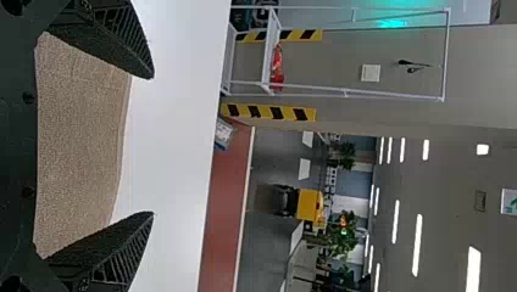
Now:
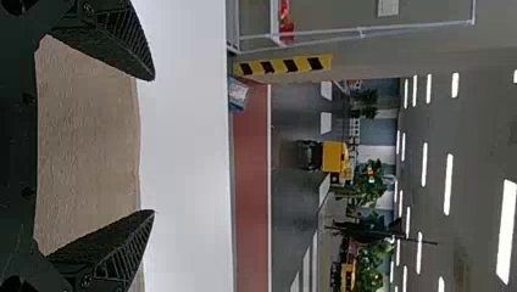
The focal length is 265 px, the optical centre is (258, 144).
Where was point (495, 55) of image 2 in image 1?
[461, 130]
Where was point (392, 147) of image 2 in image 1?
[365, 200]
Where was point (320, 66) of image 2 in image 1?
[304, 117]
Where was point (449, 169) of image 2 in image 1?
[418, 229]
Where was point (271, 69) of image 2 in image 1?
[257, 114]
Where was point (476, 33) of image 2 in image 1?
[445, 110]
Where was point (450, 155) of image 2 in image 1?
[420, 215]
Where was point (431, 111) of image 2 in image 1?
[404, 170]
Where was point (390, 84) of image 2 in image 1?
[368, 140]
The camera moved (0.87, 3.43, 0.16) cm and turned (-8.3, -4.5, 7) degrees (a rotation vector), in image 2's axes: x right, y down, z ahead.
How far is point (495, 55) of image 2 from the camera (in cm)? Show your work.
Match in image 1: (461, 130)
Lens distortion: small
With the camera's turn undone = (461, 130) rotated by (8.3, 4.5, -7) degrees = (496, 60)
Parallax in y = 60 - 55 = 5 px, too small to triangulate
Estimated depth: about 166.3 cm
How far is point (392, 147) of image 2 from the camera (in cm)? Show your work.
Match in image 1: (365, 200)
Lens distortion: small
With the camera's turn undone = (365, 200) rotated by (8.3, 4.5, -7) degrees = (392, 147)
Parallax in x = 392 - 392 = 0 px, too small to triangulate
Estimated depth: about 1154.4 cm
